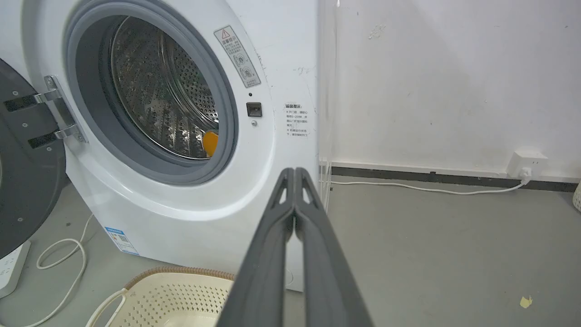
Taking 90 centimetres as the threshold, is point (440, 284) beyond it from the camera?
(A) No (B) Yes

(A)

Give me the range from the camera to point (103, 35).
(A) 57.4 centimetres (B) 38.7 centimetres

(B)

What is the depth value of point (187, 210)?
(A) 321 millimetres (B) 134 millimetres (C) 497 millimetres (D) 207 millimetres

(C)

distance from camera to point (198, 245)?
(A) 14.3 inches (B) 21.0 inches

(B)

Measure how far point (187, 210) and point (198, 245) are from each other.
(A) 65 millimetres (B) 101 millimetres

(B)

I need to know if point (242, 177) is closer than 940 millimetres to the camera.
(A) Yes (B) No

(A)

